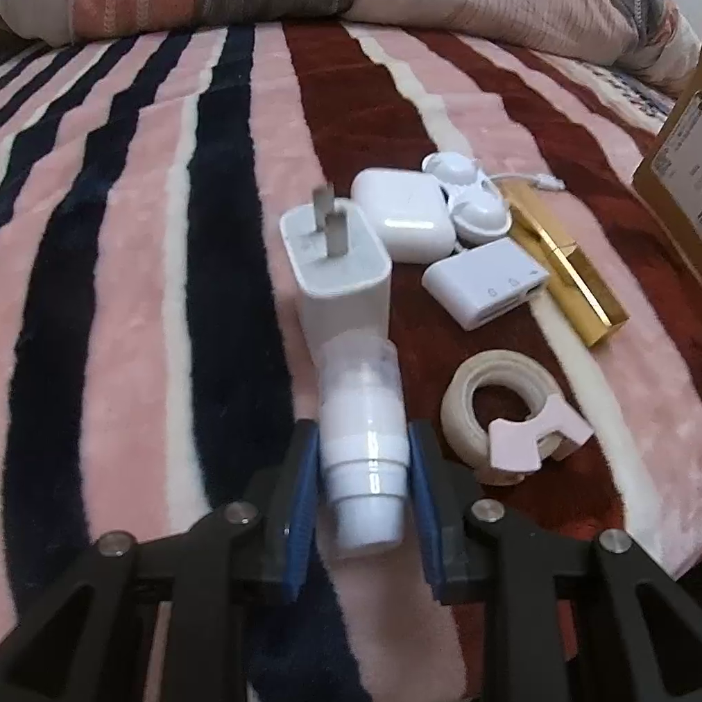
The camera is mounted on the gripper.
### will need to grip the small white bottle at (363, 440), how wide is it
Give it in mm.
Just about 23 mm.

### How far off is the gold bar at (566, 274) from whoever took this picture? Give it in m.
The depth is 0.175 m.

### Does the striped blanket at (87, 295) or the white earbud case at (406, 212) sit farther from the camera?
The white earbud case.

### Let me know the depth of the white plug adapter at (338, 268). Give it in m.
It's 0.114 m away.

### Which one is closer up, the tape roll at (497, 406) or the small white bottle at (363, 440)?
I'd say the small white bottle.

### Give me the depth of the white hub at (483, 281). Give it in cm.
Depth: 16.0 cm.

